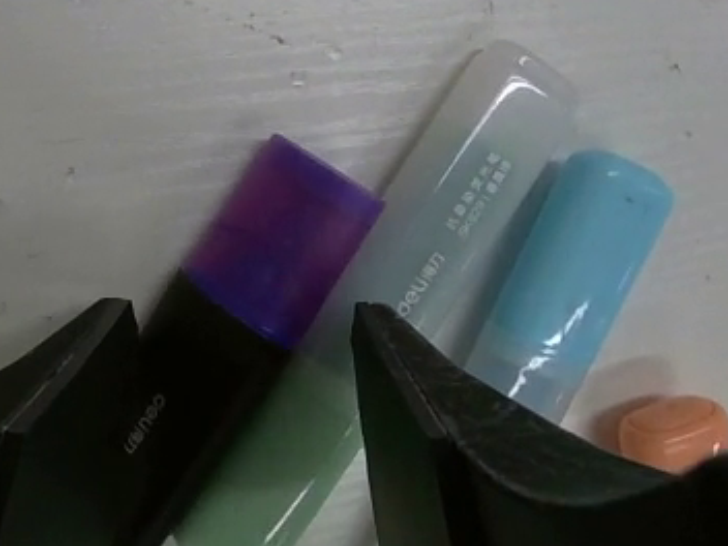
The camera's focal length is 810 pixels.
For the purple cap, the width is 2.6cm.
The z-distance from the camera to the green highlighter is 16.5cm.
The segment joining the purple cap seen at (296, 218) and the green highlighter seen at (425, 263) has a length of 3.2cm.
